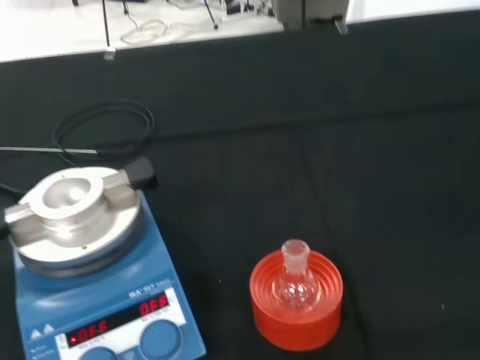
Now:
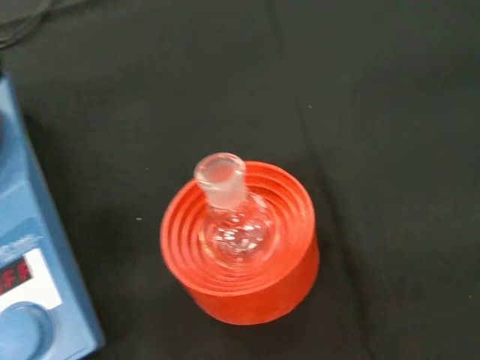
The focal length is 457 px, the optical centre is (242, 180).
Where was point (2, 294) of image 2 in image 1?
[149, 313]
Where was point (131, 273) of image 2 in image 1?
[217, 315]
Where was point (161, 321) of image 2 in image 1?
[239, 346]
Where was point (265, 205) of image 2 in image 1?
[312, 276]
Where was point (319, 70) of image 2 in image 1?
[338, 199]
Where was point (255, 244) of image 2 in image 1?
[304, 299]
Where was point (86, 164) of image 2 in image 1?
[182, 242]
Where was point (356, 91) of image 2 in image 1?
[362, 214]
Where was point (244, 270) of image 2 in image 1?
[298, 313]
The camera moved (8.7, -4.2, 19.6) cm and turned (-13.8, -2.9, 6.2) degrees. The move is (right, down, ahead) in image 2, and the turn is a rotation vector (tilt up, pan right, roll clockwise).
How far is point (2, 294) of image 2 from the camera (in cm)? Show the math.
In image 1: (149, 313)
Lens distortion: small
Without the rotation = (149, 313) rotated by (13.8, 2.9, -6.2) degrees = (185, 206)
Shift in x = 185 - 2 = 183 px
Pixels from centre = 185 - 242 = -57 px
Depth = (focal length * move right - pixels from centre * move ahead) / shift = (457 * 8.7 - (-57) * 19.6) / 183 = (3975.9 - (-1117.2)) / 183 = 5093.1 / 183 = 27.8 cm
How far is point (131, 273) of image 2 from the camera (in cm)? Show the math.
In image 1: (217, 315)
Lens distortion: small
Without the rotation = (217, 315) rotated by (13.8, 2.9, -6.2) degrees = (249, 202)
Shift in x = 249 - 131 = 118 px
Pixels from centre = 249 - 242 = 7 px
Depth = (focal length * move right - pixels from centre * move ahead) / shift = (457 * 8.7 - 7 * 19.6) / 118 = (3975.9 - 137.2) / 118 = 3838.7 / 118 = 32.5 cm
